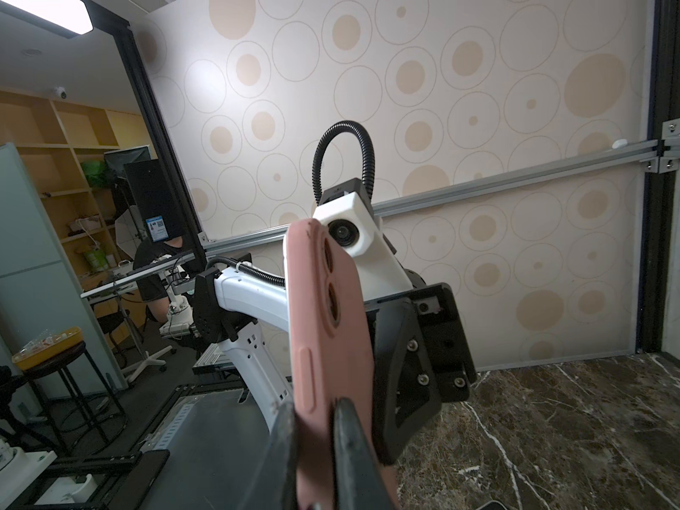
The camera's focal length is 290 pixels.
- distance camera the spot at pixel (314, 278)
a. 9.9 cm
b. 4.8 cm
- a.
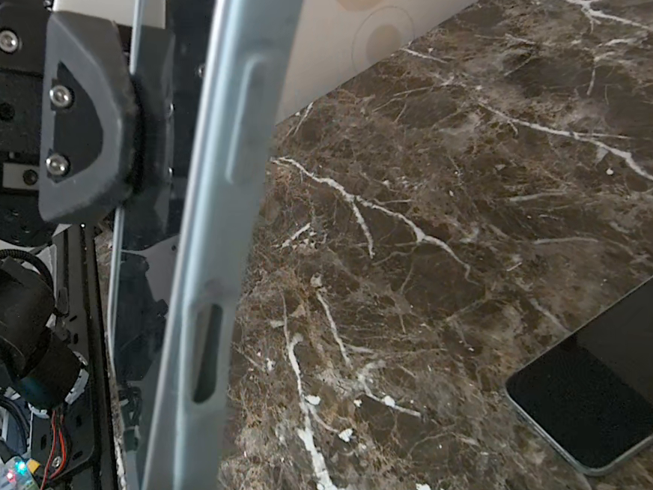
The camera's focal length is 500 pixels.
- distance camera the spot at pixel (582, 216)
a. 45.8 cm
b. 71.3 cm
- a.
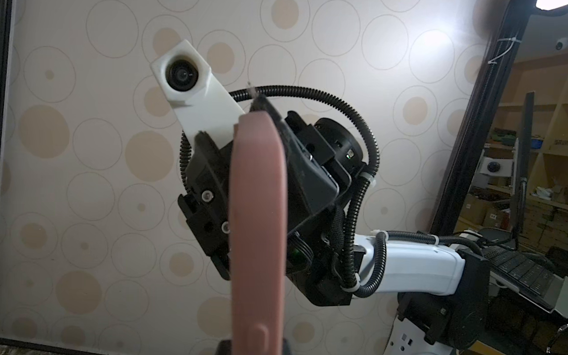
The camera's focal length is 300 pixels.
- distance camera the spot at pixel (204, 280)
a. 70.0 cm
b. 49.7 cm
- a.
